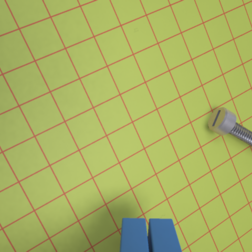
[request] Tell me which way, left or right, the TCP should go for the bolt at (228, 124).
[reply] right
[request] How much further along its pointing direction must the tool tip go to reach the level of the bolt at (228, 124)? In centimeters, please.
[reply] 3.6
